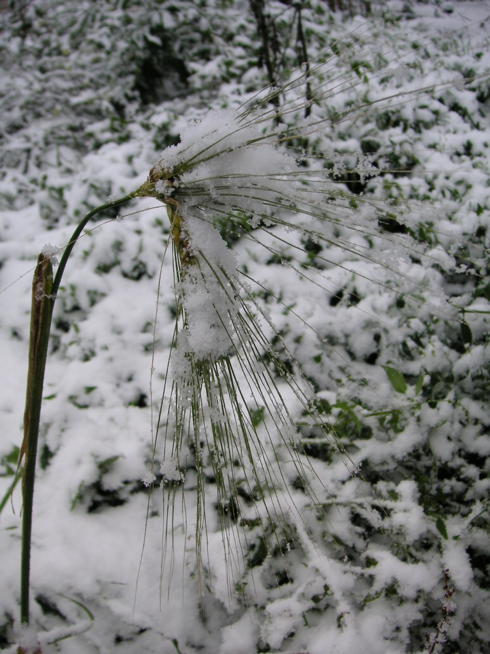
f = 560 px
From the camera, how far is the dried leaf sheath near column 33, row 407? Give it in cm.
22.3 centimetres.
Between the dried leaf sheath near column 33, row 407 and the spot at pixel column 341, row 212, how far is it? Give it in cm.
14.4 centimetres.
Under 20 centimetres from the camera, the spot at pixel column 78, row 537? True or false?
False.
